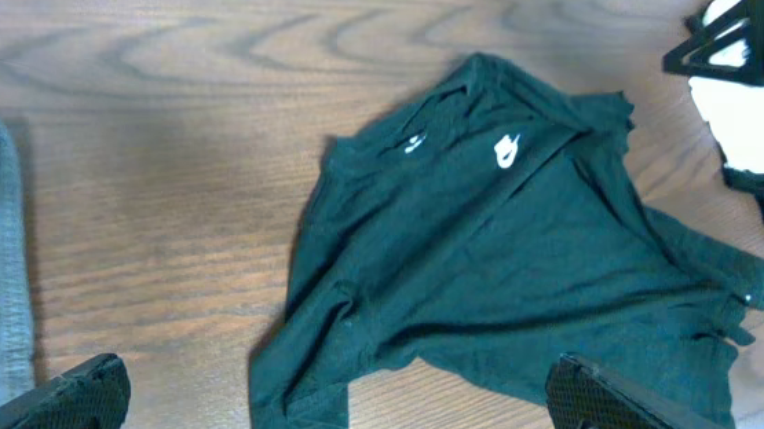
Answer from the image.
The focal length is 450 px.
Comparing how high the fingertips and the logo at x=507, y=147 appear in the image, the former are lower.
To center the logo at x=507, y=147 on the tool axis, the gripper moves 17.3 cm right and 6.6 cm down.
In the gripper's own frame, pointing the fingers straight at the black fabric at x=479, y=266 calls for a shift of 12.7 cm right and 14.7 cm down.
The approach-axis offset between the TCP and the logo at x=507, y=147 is 38.0 cm.
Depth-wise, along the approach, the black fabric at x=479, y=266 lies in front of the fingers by 27.8 cm.
